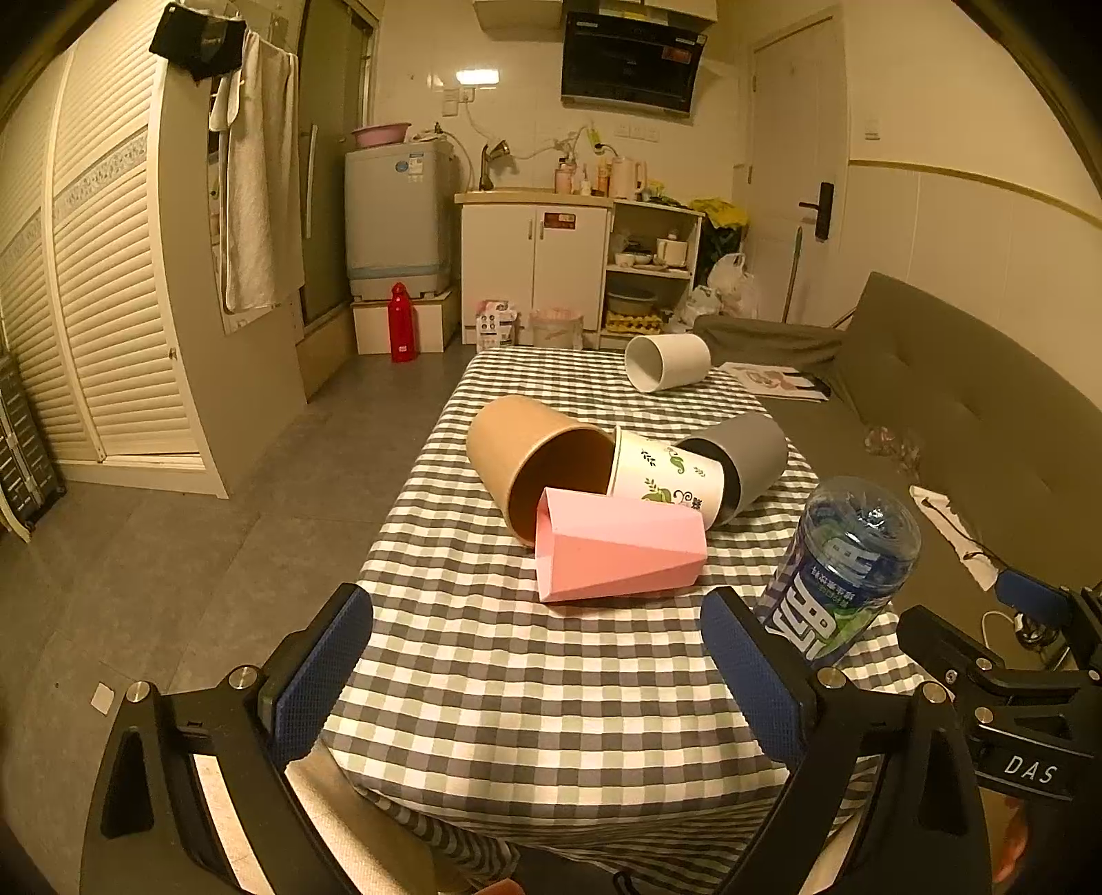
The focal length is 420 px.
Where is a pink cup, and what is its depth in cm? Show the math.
Location: (620, 555)
Opposite edges: (615, 596), (625, 499)
Size in pixels = sqrt((625 - 615)^2 + (596 - 499)^2) = 98 px
Physical size: about 5.6 cm
Depth = focal length * physical size / size in pixels = 420 * 5.6 / 98 = 24.0 cm
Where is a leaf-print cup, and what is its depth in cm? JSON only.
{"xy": [665, 476], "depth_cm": 27.0}
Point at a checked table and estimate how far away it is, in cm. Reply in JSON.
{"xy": [552, 723], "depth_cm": 18.2}
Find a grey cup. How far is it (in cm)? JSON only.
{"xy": [748, 455], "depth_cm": 28.4}
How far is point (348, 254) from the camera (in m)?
1.730
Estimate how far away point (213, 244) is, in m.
0.813
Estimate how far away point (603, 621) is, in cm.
24.0
